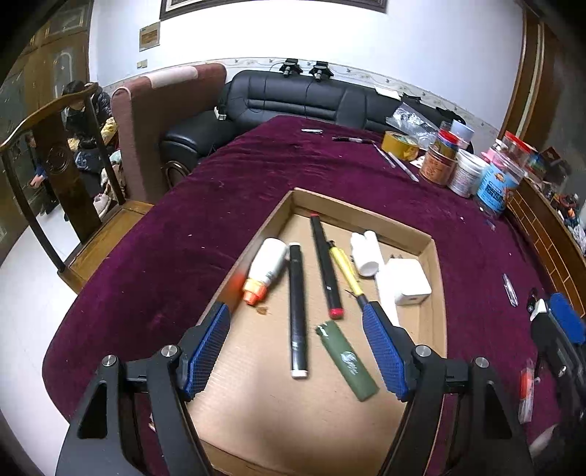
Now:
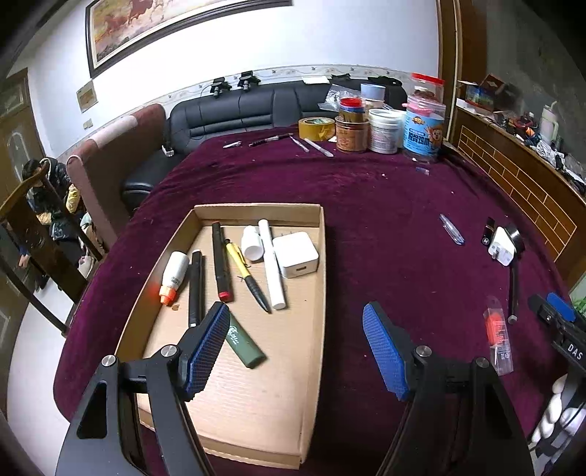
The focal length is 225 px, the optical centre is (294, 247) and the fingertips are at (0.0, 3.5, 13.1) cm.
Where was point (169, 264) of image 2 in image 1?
[261, 252]
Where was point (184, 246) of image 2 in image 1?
[274, 233]
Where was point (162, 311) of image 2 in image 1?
[240, 310]
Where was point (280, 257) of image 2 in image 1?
[400, 283]
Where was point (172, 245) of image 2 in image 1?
[267, 229]
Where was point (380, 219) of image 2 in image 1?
[464, 264]
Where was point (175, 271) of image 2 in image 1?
[273, 264]
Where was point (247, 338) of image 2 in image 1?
[365, 368]
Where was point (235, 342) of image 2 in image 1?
[353, 372]
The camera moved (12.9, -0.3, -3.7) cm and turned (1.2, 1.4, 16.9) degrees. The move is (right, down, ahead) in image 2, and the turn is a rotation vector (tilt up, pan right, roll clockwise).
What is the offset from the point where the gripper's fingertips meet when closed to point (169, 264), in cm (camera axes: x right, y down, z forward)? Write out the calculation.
Same point in image 1: (261, 252)
Lens distortion: too large to triangulate
Depth ~ 25.6 cm
Right of the camera ~ -16.0 cm
Down from the camera ~ 2.1 cm
From the fingertips = (right, down, depth) - fingertips = (-16.0, 2.1, 25.6) - (0.0, 3.5, 13.1) = (-16.0, -1.4, 12.5) cm
Between the fingers? no
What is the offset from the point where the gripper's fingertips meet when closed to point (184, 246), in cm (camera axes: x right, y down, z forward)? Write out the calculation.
Same point in image 1: (274, 233)
Lens distortion: too large to triangulate
Depth ~ 30.1 cm
Right of the camera ~ -16.0 cm
Down from the camera ~ -0.2 cm
From the fingertips = (right, down, depth) - fingertips = (-16.0, -0.2, 30.1) - (0.0, 3.5, 13.1) = (-16.0, -3.7, 17.0) cm
Between the fingers? no
